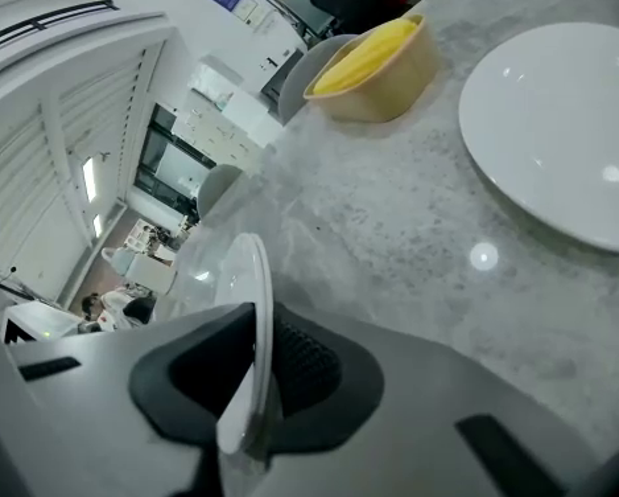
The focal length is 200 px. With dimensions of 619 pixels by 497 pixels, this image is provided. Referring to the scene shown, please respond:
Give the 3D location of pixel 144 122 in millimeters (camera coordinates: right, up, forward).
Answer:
(-3163, 2395, 2523)

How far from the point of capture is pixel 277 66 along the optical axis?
2.035 meters

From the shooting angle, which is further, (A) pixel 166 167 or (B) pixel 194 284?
(A) pixel 166 167

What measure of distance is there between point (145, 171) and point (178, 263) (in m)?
5.149

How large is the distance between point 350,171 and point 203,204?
577 mm

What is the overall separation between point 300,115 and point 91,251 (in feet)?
19.750

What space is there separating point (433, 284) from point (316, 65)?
508 mm

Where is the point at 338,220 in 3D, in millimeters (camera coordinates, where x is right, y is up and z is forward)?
(23, 22, 160)

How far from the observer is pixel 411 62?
0.116 m

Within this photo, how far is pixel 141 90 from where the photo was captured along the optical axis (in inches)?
77.58

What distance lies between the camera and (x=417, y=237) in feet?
0.363

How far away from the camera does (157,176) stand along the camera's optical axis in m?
3.847

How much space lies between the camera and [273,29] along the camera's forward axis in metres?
1.617

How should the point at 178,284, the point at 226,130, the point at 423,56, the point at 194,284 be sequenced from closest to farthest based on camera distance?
the point at 423,56 → the point at 194,284 → the point at 178,284 → the point at 226,130

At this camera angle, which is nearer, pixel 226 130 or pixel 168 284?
pixel 168 284

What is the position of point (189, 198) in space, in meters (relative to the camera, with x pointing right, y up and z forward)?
(-3.081, 1.212, 4.415)

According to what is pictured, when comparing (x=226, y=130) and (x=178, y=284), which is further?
(x=226, y=130)

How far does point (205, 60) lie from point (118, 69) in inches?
53.41

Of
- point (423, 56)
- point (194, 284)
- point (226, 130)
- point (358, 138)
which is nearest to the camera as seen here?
point (423, 56)

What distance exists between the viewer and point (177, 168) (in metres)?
3.684

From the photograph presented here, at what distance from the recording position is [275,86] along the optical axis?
2238mm

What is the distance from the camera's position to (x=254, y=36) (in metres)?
1.654

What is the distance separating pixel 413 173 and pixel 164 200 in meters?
5.839
